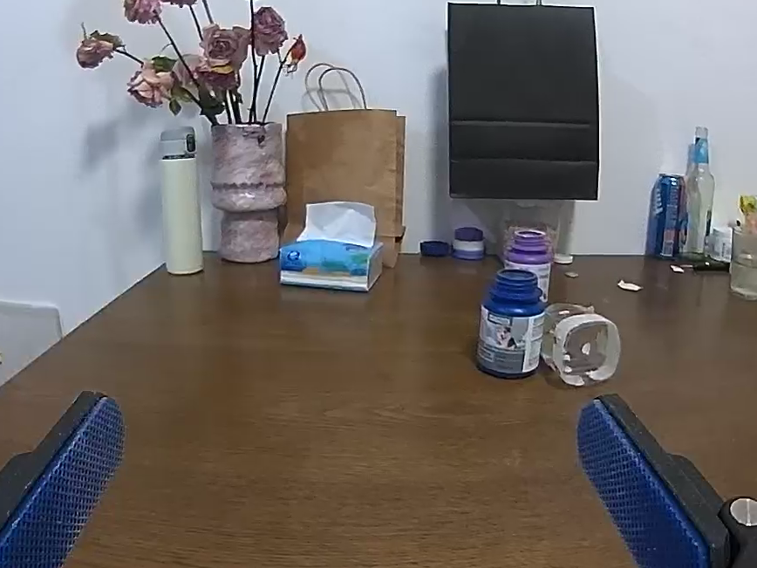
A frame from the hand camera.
the blue bottle @ <514, 304> len ... 10.4 cm.
the tissue box @ <335, 265> vs the brown paper bag @ <340, 155> nearer ... The tissue box.
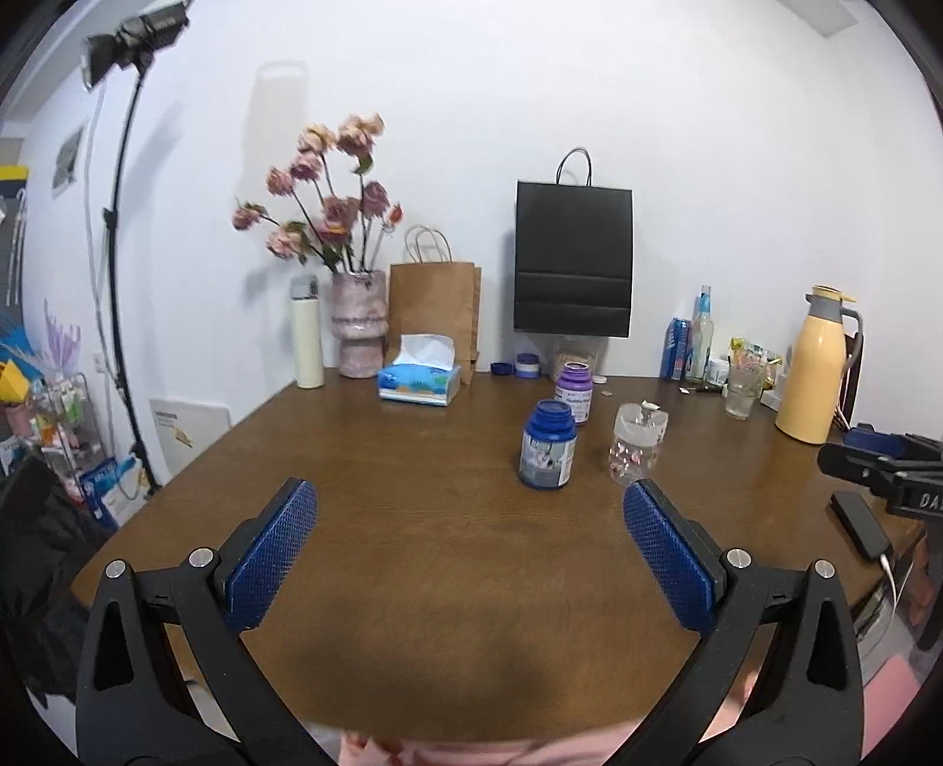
the dark blue jar @ <548, 445> len ... 10.5 cm.
the brown paper bag @ <437, 299> vs the purple jar @ <574, 384> nearer ... The purple jar.
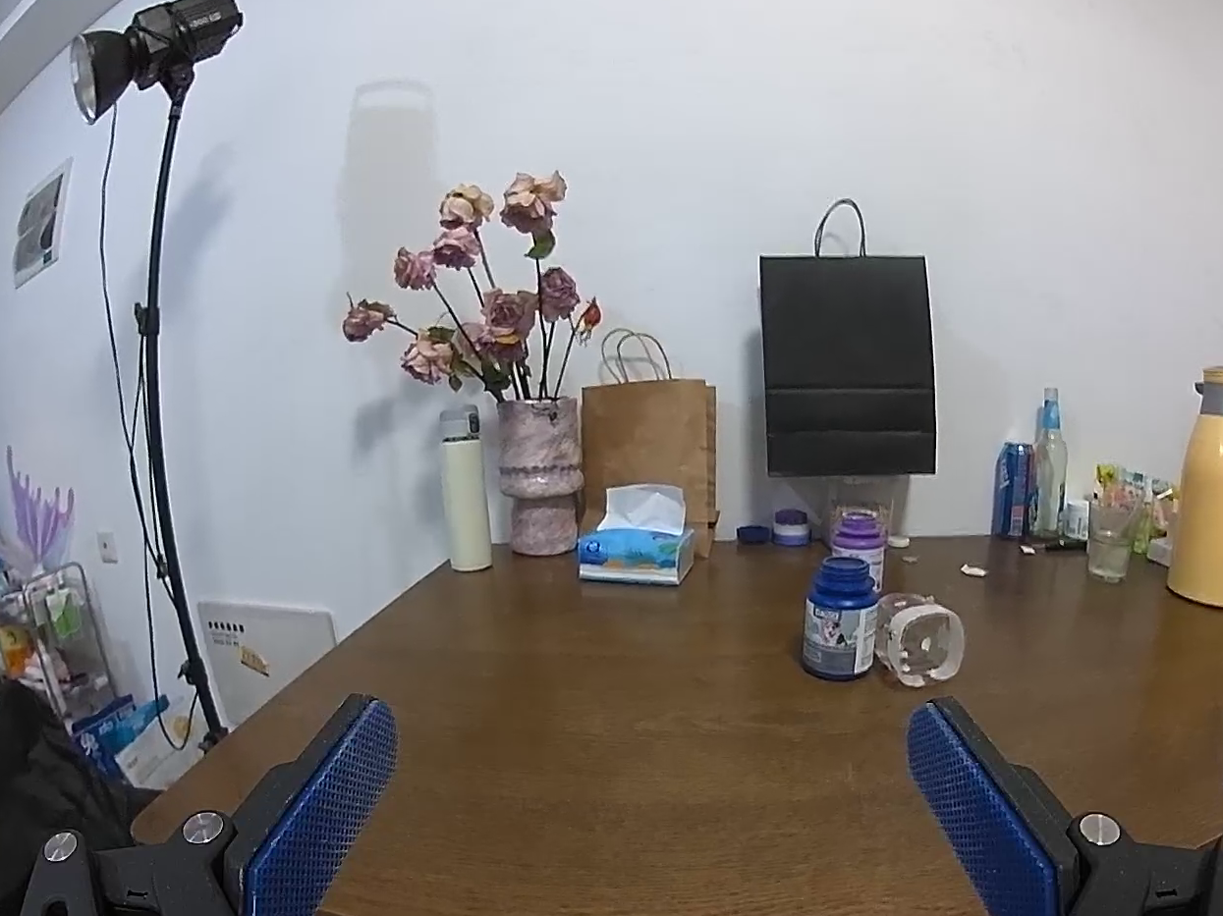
the blue bottle @ <842, 601> vs the tissue box @ <640, 557> nearer ... The blue bottle.
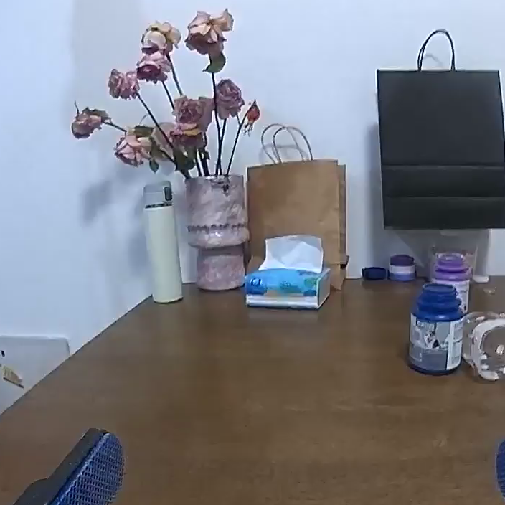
the blue bottle @ <437, 315> vs the brown paper bag @ <289, 196> nearer ... The blue bottle.
